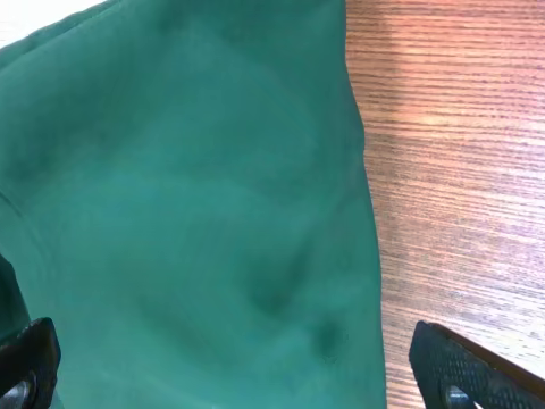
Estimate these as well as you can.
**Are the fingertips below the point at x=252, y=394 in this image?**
no

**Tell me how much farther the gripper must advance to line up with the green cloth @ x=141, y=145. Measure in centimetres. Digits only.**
11.8

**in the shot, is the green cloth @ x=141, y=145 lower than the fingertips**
no

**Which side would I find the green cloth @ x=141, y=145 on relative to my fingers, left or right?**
left

